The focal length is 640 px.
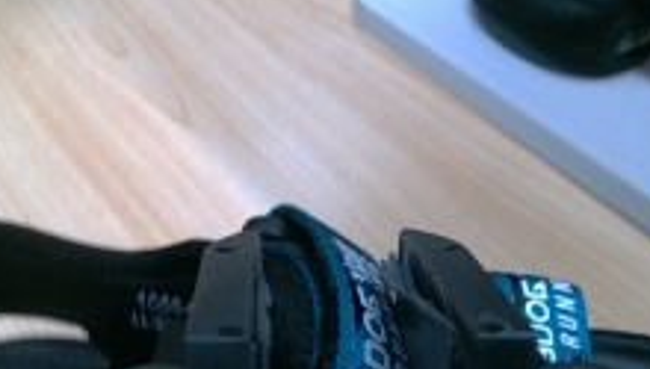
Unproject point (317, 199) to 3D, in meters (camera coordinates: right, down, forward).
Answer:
(-0.003, 0.005, 0.218)

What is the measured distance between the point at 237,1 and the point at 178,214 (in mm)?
117

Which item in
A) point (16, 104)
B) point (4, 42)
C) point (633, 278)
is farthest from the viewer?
point (4, 42)

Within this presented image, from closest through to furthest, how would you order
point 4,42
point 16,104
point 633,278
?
1. point 633,278
2. point 16,104
3. point 4,42

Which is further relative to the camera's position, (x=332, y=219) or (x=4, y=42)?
(x=4, y=42)

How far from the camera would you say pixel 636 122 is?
23.5cm

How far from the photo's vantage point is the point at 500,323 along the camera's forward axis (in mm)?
79

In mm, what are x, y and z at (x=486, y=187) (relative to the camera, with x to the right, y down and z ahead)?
(54, 1, 225)

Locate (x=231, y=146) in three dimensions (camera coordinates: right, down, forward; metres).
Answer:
(-0.034, -0.014, 0.231)

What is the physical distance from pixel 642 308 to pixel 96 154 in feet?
0.609

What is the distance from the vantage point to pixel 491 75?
0.249 m

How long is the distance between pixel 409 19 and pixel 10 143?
0.525ft

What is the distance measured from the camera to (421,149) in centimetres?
23.5

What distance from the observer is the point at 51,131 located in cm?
23.2

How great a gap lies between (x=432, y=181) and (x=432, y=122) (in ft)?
0.093

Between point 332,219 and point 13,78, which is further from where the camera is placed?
point 13,78

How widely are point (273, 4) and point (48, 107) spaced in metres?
0.106

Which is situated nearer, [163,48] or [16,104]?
[16,104]

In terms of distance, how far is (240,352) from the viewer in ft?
0.234

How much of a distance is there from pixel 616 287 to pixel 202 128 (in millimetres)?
148

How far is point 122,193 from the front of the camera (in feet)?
0.706

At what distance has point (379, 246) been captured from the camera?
8.15 inches

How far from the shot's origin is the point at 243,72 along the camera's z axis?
0.256 m
